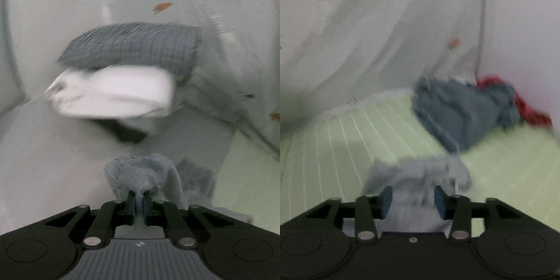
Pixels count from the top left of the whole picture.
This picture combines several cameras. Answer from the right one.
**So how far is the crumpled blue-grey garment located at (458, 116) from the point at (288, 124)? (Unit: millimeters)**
about 474 mm

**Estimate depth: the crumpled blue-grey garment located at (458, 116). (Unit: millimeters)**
about 358 mm

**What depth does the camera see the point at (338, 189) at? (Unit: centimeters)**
about 23.9 cm

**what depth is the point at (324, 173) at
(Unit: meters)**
about 0.264 m

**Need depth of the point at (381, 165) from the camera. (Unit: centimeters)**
about 28.2 cm

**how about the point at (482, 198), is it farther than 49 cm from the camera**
nope

